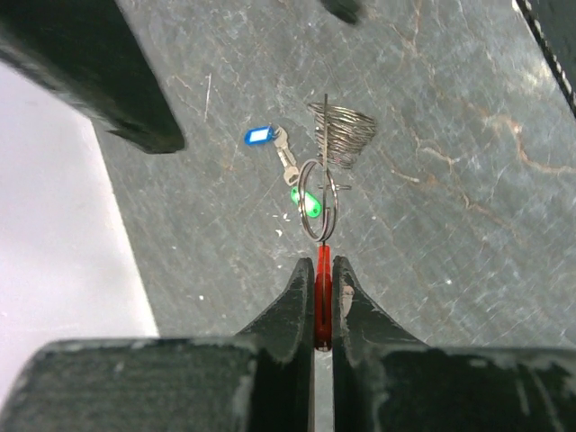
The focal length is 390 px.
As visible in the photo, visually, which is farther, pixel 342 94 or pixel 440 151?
pixel 342 94

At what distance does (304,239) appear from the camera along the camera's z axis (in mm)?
498

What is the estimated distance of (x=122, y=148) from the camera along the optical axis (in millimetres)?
742

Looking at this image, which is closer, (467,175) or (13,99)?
(467,175)

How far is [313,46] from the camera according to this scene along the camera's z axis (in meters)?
0.461

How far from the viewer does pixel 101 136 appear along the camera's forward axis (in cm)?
78.7

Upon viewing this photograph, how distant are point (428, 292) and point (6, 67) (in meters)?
0.826

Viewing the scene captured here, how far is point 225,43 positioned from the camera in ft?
1.815

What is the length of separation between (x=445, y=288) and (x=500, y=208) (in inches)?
3.89

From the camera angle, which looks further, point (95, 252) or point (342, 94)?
point (95, 252)

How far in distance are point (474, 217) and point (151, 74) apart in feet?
1.090

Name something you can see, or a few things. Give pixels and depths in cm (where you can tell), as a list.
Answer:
- thin ring (316, 201)
- blue key (260, 135): 52.1 cm

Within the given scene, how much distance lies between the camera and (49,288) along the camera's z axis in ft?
2.209

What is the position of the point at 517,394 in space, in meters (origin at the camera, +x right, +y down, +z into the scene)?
(0.018, 0.014, 0.029)

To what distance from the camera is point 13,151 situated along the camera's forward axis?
71.7cm

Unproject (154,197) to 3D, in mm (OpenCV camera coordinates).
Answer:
(-226, -32, 694)

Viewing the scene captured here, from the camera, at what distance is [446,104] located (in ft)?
1.213

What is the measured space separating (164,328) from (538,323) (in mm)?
596
